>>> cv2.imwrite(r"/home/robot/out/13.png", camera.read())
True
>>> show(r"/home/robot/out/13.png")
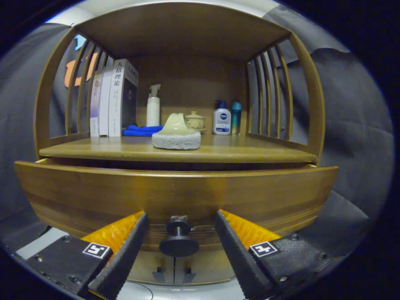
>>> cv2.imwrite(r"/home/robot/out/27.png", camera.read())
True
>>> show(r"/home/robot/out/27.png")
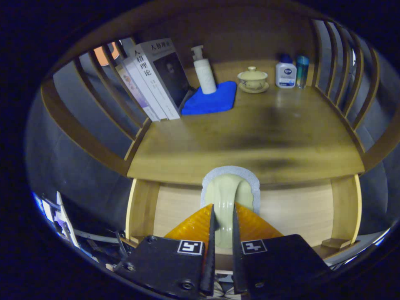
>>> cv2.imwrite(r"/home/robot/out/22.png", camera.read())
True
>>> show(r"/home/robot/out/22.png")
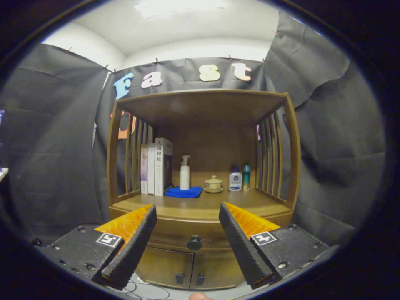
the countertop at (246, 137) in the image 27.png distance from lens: 24.5 cm
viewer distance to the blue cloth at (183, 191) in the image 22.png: 51.1 cm
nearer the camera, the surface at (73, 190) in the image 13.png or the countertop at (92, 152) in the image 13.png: The surface at (73, 190) in the image 13.png
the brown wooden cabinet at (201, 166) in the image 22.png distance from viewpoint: 65.5 cm
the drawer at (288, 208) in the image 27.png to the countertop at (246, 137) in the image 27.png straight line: 21.4 cm
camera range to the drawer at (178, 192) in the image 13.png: 13.5 cm
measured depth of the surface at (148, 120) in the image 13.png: 44.6 cm
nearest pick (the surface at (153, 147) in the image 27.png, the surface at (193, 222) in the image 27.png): The surface at (193, 222) in the image 27.png
